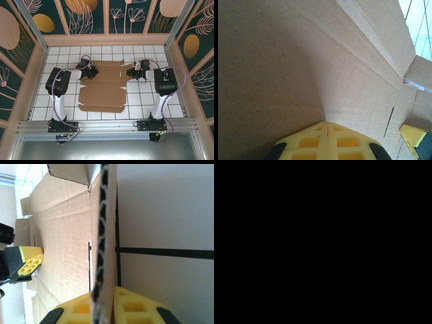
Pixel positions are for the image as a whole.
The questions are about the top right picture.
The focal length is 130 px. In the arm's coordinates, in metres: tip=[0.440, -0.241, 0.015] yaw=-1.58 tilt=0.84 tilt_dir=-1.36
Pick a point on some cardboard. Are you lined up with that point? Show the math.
Cardboard: at (318, 60)
Spot straight below the gripper: (322, 126)
Gap right in the picture ≈ -0.003 m
Gap up in the picture ≈ 0.049 m
Picture right, in the arm's axes = (cos(yaw), sin(yaw)) = (cos(-1.58), sin(-1.58)) = (-0.009, -1.000)
Picture up, in the arm's axes = (-sin(yaw), cos(yaw)) = (1.000, -0.009)
Move = gap right × picture right + gap up × picture up = -0.003 × (-0.009, -1.000) + 0.049 × (1.000, -0.009) = (0.049, 0.003) m
Goal = tip + move = (0.440, -0.241) + (0.049, 0.003) = (0.489, -0.238) m
Distance to move = √(0.049² + 0.003²) = 0.049 m
Lined up (within 0.02 m)? 0.049 ≥ 0.02, so no
